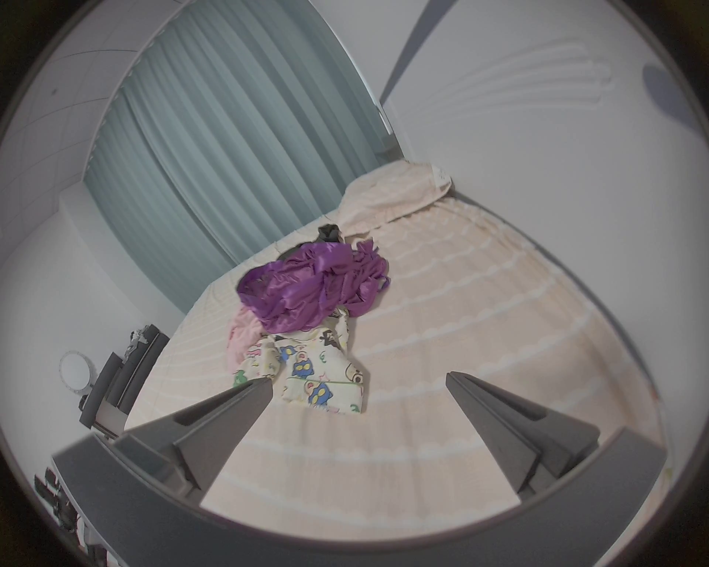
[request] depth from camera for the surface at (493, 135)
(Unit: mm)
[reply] 222
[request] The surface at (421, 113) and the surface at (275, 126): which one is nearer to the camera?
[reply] surface at (421, 113)
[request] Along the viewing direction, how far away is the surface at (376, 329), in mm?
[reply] 339
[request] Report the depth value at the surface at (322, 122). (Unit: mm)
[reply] 1102
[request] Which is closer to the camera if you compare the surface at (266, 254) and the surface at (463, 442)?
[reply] surface at (463, 442)
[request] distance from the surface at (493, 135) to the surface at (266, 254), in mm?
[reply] 1230
